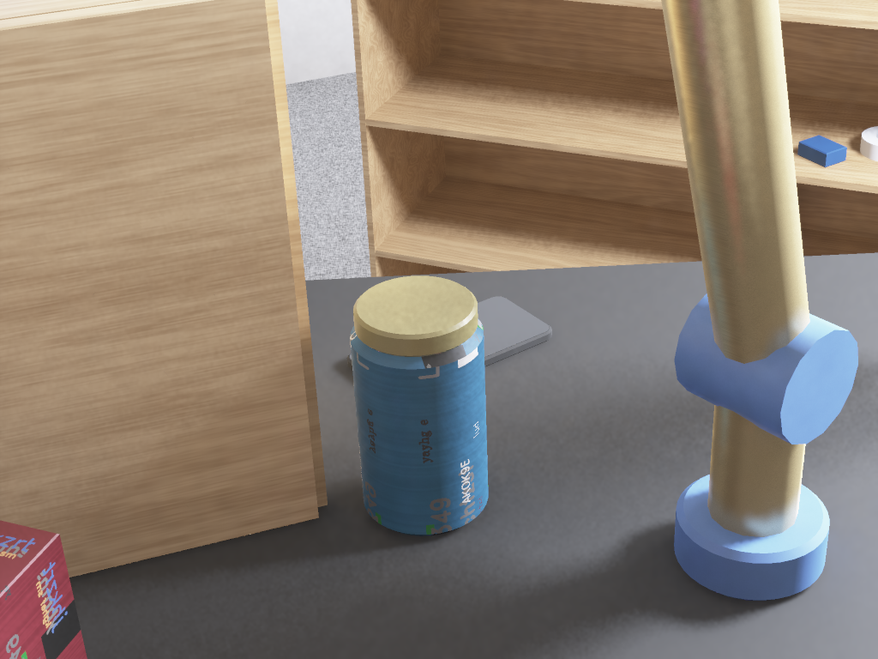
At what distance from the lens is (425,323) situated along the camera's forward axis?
2.730 ft

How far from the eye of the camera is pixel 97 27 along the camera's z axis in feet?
2.366

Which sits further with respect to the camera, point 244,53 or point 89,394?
point 89,394

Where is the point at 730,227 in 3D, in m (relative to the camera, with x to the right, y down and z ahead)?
(0.142, -0.050, 0.711)

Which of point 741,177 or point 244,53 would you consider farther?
point 244,53

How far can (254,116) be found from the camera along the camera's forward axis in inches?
30.33

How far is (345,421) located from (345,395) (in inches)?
1.33

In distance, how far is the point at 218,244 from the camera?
79.9cm

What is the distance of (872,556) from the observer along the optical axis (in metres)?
0.865

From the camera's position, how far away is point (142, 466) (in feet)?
2.797

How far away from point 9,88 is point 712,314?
37.8 cm

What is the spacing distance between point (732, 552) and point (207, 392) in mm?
314

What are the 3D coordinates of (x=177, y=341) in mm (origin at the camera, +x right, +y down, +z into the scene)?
(-147, 7, 820)

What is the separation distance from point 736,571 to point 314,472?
26.7 centimetres

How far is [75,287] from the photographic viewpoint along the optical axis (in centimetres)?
78.4

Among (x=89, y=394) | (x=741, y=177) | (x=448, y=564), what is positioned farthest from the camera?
(x=448, y=564)

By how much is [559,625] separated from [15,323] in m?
0.345

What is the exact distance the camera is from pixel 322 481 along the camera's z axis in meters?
0.919

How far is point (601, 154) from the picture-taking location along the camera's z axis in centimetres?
173.1

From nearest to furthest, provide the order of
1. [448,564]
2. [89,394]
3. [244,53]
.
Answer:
1. [244,53]
2. [89,394]
3. [448,564]

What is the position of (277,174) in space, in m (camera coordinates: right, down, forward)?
(-0.088, -0.084, 0.791)

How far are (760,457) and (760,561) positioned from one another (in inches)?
2.42
